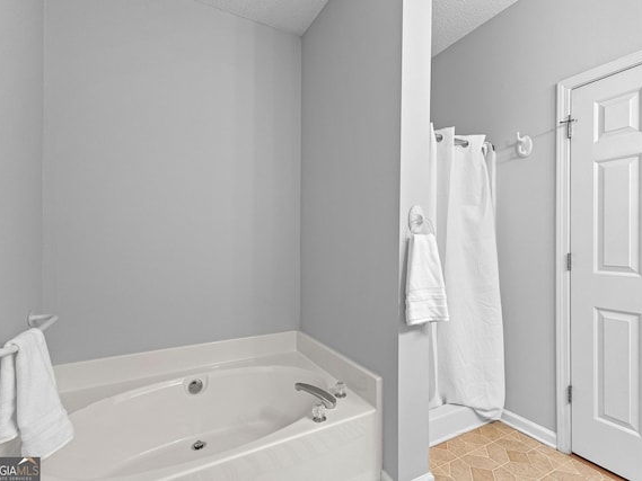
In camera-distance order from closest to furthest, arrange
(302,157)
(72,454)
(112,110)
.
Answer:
(72,454), (112,110), (302,157)

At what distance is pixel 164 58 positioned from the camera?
177cm

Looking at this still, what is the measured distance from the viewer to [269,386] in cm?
180

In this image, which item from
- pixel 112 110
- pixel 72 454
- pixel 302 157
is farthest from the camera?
pixel 302 157

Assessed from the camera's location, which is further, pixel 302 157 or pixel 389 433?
pixel 302 157

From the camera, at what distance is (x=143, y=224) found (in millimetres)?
1745

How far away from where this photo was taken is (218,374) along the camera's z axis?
5.70ft

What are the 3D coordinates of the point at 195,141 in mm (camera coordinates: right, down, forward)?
(-697, -555, 1848)

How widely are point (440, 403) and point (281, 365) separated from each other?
3.09 ft

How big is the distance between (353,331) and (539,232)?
118 centimetres

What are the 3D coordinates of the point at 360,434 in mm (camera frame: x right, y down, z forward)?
(167, 811, 1361)

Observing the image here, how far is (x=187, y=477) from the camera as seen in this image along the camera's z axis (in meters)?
1.05

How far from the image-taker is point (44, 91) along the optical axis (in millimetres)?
1534

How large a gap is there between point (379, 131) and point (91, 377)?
1.82 metres

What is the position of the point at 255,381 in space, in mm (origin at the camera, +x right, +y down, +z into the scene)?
(-354, 769, 1793)

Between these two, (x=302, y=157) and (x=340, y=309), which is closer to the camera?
(x=340, y=309)

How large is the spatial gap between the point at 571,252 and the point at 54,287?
2.56m

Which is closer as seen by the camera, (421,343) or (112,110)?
(421,343)

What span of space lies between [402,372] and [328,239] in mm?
795

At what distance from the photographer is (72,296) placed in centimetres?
161

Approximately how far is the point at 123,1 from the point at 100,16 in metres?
0.14

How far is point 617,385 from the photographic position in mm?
1481

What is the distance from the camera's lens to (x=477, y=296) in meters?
1.89
